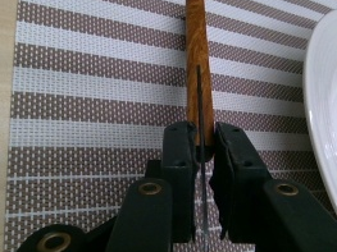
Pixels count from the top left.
[request] Distance of the wooden-handled knife seen at (199, 62) from camera < 6.9 cm? Write 1 for yes and 0 for no.
[reply] 0
[request] What's the distance from my viewpoint to the spot at pixel (287, 8)? Use a full sentence.
[reply] Relative to the camera, the spot at pixel (287, 8) sits at a depth of 21.6 cm.
[request] Can you tell how far the spot at pixel (51, 210) is from the camera? Use a full sentence.
[reply] The depth at the spot at pixel (51, 210) is 10.2 cm.
[request] Answer this for the image: the spot at pixel (17, 180) closer to the camera than the spot at pixel (243, 63)? Write 1 for yes and 0 for no.
[reply] 1
[request] need distance the spot at pixel (229, 28) to the wooden-handled knife seen at (199, 62)
Use a full sentence.
[reply] From the spot at pixel (229, 28) to the wooden-handled knife seen at (199, 62) it is 6.9 cm.
[request] how far between the spot at pixel (17, 180) and the spot at pixel (299, 60)
Use a full sentence.
[reply] The distance from the spot at pixel (17, 180) to the spot at pixel (299, 60) is 18.9 cm.
[request] How far away from the viewer does the spot at pixel (229, 28) sit? Use a full sentence.
[reply] In this image, the depth of the spot at pixel (229, 28) is roughly 17.8 cm.
[request] Which is at a greater distance from the camera, the spot at pixel (254, 92) or the spot at pixel (299, 60)? Use a full sentence.
[reply] When the spot at pixel (254, 92) and the spot at pixel (299, 60) are compared by camera distance, the farther is the spot at pixel (299, 60).
